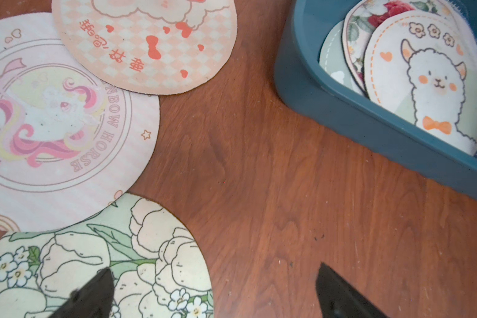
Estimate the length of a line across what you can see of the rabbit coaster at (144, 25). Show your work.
Real size ≈ 16.9 cm
Edge pixels: (57, 31), (237, 31)
Apparent size = 237 - 57 = 180 px
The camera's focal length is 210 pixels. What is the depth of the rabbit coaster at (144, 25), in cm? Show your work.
Distance from the camera = focal length × real size / apparent size = 210 × 16.9 / 180 = 19.7 cm
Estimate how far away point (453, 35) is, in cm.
25.4
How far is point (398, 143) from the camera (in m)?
0.19
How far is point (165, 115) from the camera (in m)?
0.19
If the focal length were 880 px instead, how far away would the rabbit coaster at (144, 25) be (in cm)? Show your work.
Distance from the camera = focal length × real size / apparent size = 880 × 16.9 / 180 = 82.6 cm
